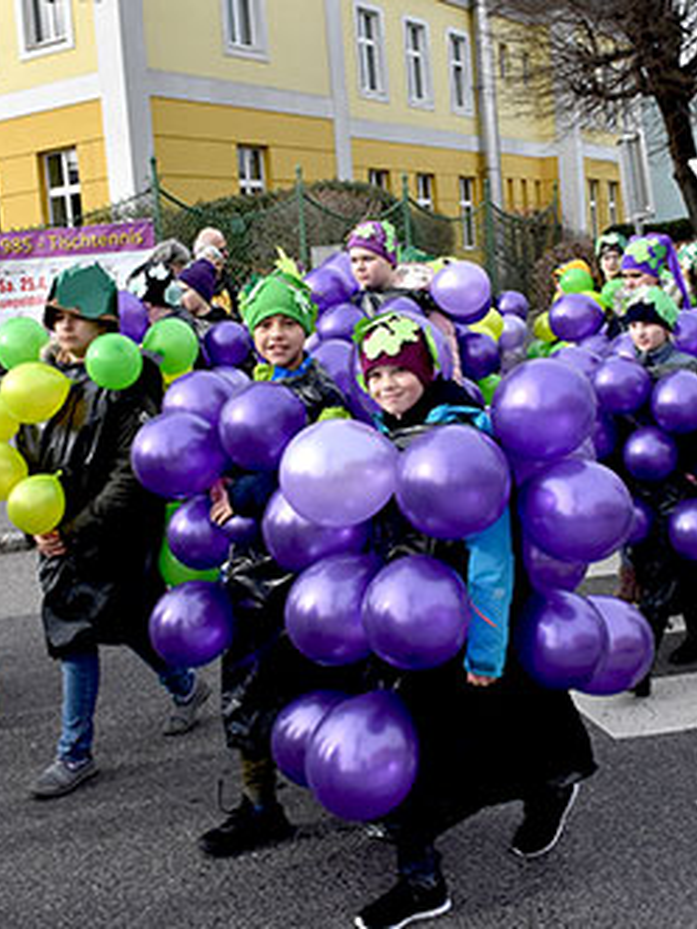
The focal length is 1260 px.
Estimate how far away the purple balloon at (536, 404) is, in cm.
327.0
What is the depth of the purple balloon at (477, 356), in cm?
609.0
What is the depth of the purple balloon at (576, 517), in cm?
321.9
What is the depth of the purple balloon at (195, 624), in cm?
395.1
